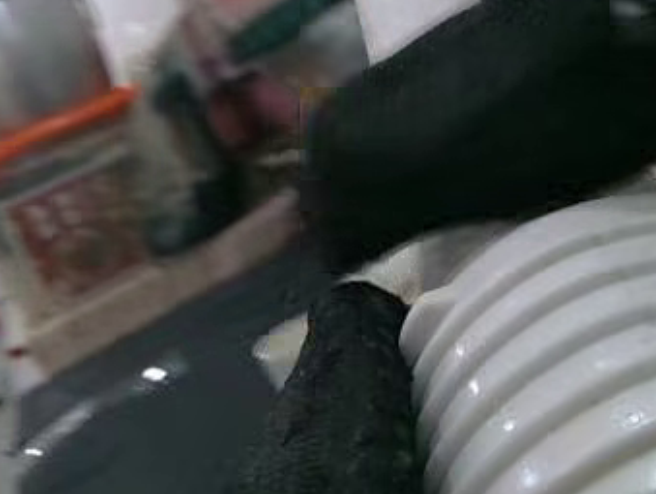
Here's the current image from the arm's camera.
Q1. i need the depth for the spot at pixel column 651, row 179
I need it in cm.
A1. About 8.0 cm.

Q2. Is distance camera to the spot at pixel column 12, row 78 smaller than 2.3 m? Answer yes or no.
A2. yes

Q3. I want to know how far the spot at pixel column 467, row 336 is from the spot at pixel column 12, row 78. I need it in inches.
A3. It comes to 47.3 in.

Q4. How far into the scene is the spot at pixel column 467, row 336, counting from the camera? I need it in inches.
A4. I'd estimate 2.7 in.

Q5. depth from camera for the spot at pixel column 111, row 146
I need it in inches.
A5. 46.7 in, roughly.

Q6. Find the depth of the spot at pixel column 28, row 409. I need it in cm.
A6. I'd estimate 82.9 cm.

